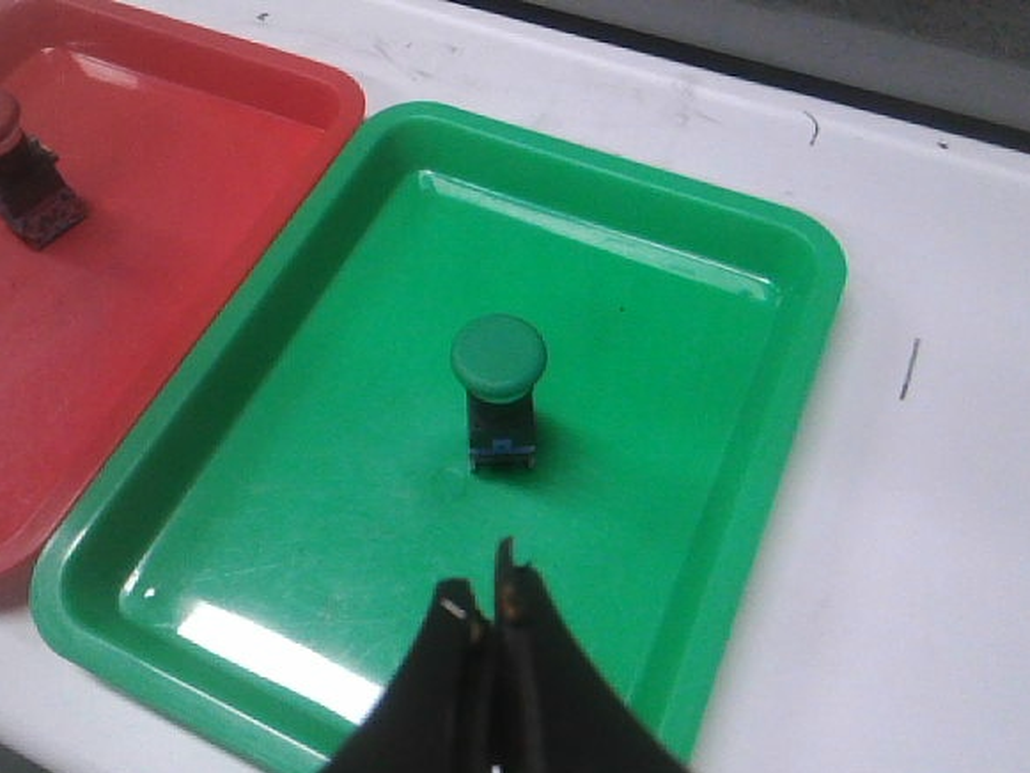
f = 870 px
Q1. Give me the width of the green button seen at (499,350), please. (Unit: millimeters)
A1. 37

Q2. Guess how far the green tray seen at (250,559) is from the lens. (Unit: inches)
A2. 14.8

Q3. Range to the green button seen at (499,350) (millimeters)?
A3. 337

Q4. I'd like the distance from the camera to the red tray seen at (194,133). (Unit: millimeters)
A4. 508

